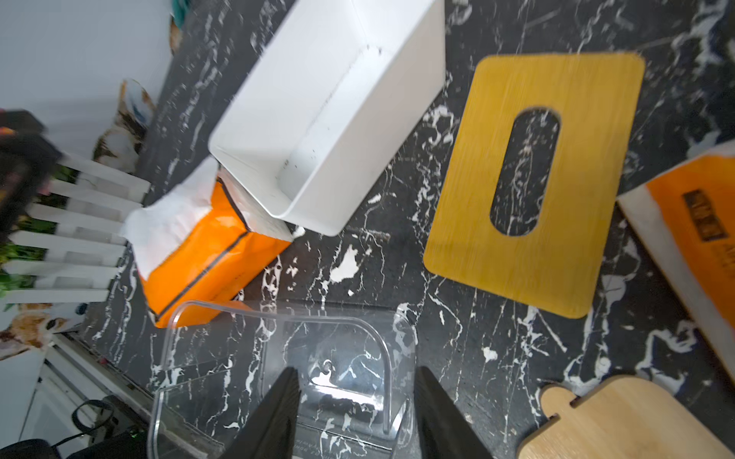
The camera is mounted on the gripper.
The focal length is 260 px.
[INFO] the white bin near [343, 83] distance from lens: 32.7 centimeters.
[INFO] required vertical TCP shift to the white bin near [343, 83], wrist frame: Up 10.0 centimeters.
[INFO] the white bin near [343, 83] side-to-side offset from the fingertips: Left 2.1 centimeters.
